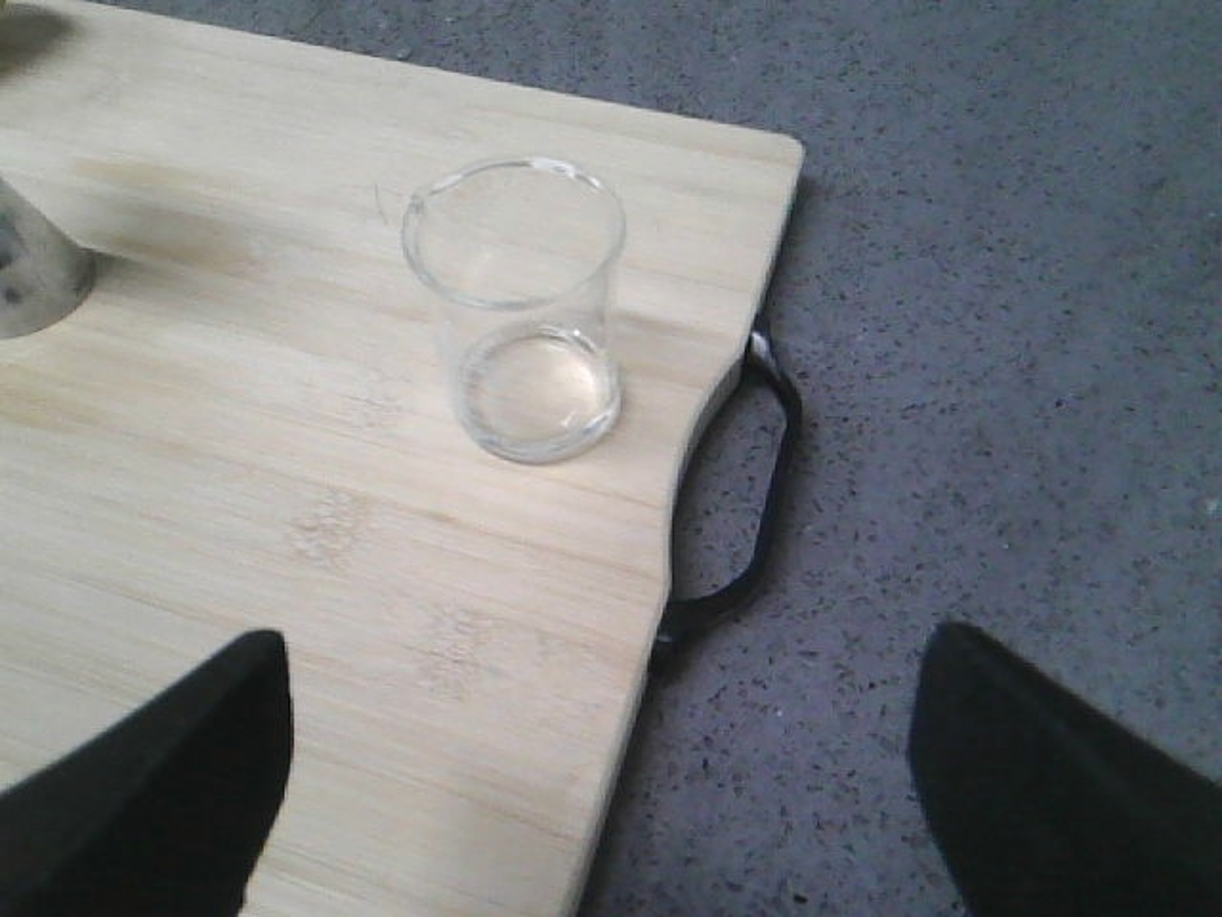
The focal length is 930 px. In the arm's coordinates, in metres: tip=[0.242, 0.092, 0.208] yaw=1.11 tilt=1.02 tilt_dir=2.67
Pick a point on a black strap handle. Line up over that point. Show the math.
Black strap handle: pixel (690, 619)
Where the gripper would land: (618, 889)
Gap right in the image ≈ 0.018 m
Gap up in the image ≈ 0.054 m
Image right, in the arm's axes = (cos(yaw), sin(yaw)) = (cos(1.11), sin(1.11)) = (0.445, 0.896)
Image up, in the arm's axes = (-sin(yaw), cos(yaw)) = (-0.896, 0.445)
Move = gap right × image right + gap up × image up = 0.018 × (0.445, 0.896) + 0.054 × (-0.896, 0.445) = (-0.040, 0.040) m
Target = tip + move = (0.242, 0.092) + (-0.040, 0.040) = (0.202, 0.132) m
Distance to move = √((-0.040)² + 0.040²) = 0.057 m
Lined up already (within 0.02 m)? 0.057 ≥ 0.02, so no
